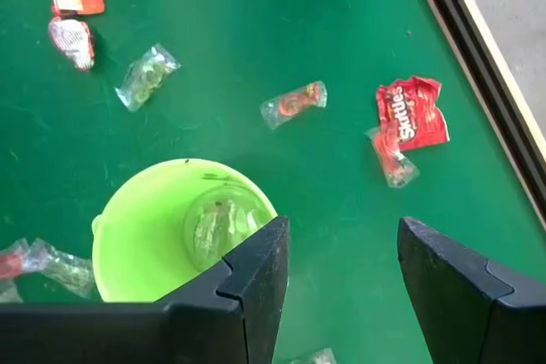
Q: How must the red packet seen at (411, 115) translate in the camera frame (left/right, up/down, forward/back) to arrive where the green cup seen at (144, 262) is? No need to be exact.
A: left: 0.26 m, then down: 0.14 m, then back: 0.06 m
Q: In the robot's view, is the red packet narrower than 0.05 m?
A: no
